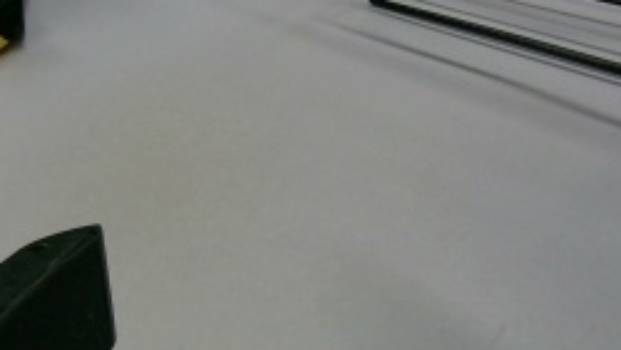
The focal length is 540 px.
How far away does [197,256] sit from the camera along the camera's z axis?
0.216m

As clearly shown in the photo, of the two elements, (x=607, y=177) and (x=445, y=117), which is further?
(x=445, y=117)

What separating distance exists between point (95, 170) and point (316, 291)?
0.148 metres

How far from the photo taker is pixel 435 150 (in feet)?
0.727

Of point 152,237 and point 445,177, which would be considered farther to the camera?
point 152,237

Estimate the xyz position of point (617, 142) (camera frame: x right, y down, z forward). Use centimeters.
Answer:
(11.4, -1.2, 19.9)

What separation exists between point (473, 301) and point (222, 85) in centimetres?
18.6

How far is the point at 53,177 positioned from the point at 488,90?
21.9 cm

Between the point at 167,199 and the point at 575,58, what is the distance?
19.1cm

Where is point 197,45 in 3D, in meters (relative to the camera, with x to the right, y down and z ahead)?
(-0.069, -0.079, 0.337)

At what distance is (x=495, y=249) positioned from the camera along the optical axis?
0.594 ft

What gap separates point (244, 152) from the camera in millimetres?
253

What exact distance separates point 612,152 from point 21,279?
0.643 ft

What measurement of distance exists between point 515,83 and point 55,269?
0.211 metres

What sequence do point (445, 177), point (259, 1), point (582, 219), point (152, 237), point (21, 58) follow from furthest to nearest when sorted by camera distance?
1. point (21, 58)
2. point (259, 1)
3. point (152, 237)
4. point (445, 177)
5. point (582, 219)

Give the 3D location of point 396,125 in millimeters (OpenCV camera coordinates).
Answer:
(38, -21, 238)

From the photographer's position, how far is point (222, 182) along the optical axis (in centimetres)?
24.3

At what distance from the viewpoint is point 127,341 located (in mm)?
195

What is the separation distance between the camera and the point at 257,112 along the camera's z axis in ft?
0.891

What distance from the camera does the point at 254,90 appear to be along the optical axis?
286mm

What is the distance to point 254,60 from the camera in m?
0.307

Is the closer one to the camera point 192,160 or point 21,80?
point 192,160

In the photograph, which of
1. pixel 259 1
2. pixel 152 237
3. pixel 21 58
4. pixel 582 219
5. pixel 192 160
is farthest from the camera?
pixel 21 58
